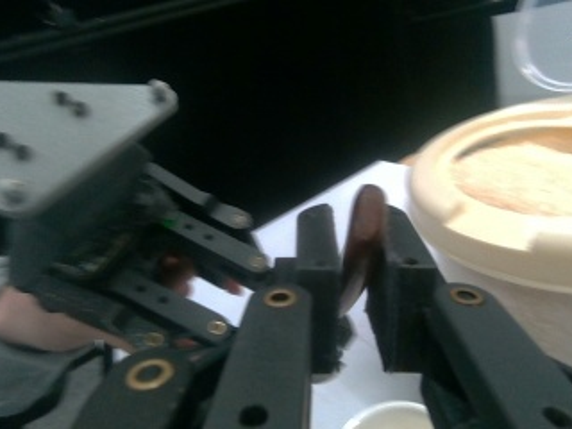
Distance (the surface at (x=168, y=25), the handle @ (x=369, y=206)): 43.9 inches
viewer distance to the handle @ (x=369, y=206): 3.6 inches
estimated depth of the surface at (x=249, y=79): 47.5 inches
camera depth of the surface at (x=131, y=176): 6.8 inches
